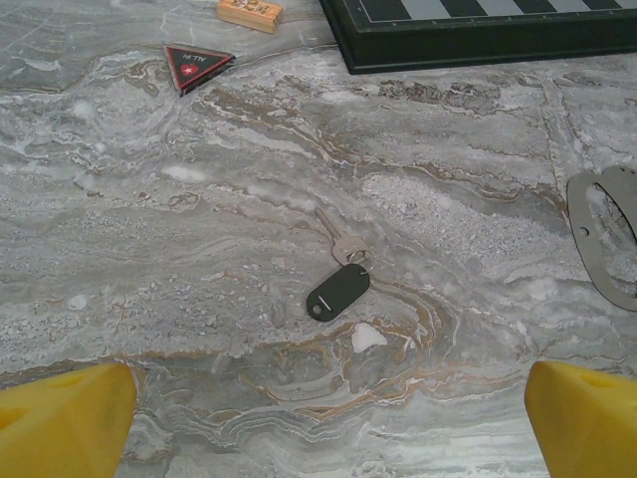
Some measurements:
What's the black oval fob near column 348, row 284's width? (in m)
0.022
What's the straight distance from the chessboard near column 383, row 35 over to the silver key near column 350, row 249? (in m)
0.205
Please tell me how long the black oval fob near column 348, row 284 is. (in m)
0.048
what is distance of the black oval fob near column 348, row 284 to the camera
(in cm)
25.7
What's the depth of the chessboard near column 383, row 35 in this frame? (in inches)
13.6
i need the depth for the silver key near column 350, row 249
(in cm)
27.5
